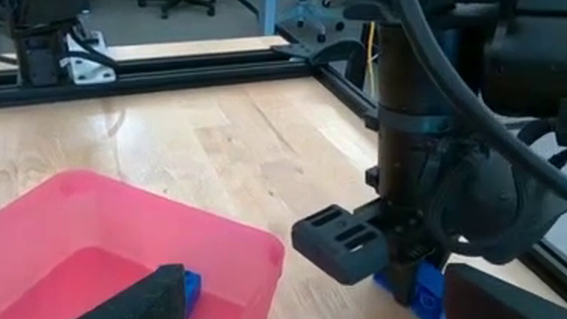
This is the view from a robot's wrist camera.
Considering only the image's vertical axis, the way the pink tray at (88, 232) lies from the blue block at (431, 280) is up.
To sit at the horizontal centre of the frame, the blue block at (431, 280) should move left.
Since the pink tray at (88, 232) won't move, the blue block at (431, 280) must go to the left in the image to meet it.
